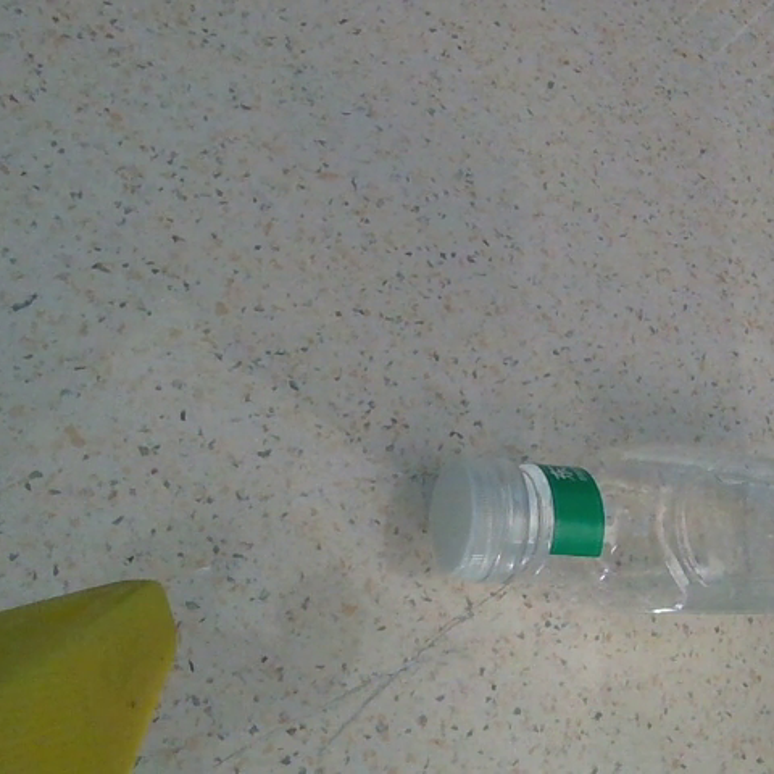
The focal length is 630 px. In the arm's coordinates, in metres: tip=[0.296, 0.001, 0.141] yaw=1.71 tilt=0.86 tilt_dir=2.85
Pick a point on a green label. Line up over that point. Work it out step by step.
Green label: pixel (573, 487)
Going straight down, the gripper lands at: (309, 590)
Error right in the picture ≈ 0.073 m
Error up in the picture ≈ 0.033 m
Picture right, in the arm's axes = (cos(yaw), sin(yaw)) = (cos(1.71), sin(1.71)) = (-0.139, 0.990)
Picture up, in the arm's axes = (-sin(yaw), cos(yaw)) = (-0.990, -0.139)
Move = error right × picture right + error up × picture up = 0.073 × (-0.139, 0.990) + 0.033 × (-0.990, -0.139) = (-0.043, 0.068) m
New position = tip + move = (0.296, 0.001) + (-0.043, 0.068) = (0.253, 0.069) m
Length of the move = √((-0.043)² + 0.068²) = 0.080 m
Lined up before the move (within 0.02 m)? 0.080 ≥ 0.02, so no
